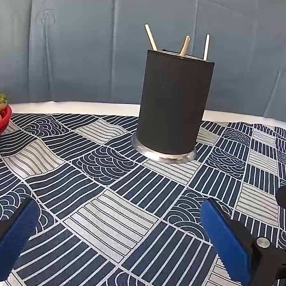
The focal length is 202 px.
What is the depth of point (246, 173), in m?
0.290
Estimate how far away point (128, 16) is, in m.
0.392
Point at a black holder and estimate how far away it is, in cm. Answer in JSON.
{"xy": [172, 106], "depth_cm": 27.1}
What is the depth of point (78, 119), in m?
0.406
